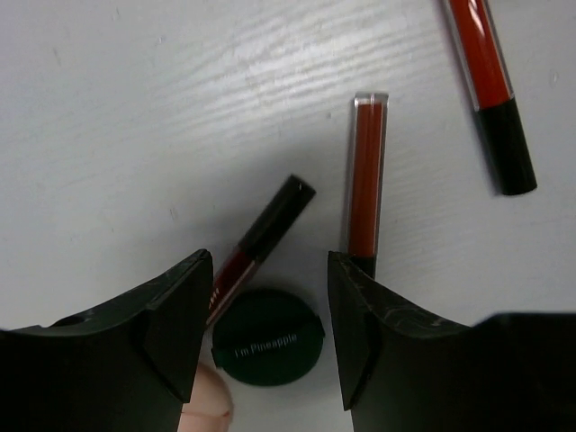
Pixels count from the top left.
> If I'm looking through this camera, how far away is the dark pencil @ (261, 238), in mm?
Looks like 151 mm.
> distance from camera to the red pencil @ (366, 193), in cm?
Depth: 14.5 cm.
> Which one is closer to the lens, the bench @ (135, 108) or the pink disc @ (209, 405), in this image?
Looks like the bench.
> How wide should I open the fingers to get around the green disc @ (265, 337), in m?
Somewhere near 0.048 m.
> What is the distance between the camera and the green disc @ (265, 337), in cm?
16.0 cm or so.
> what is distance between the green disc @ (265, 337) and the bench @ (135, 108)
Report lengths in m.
Looks like 0.115 m.
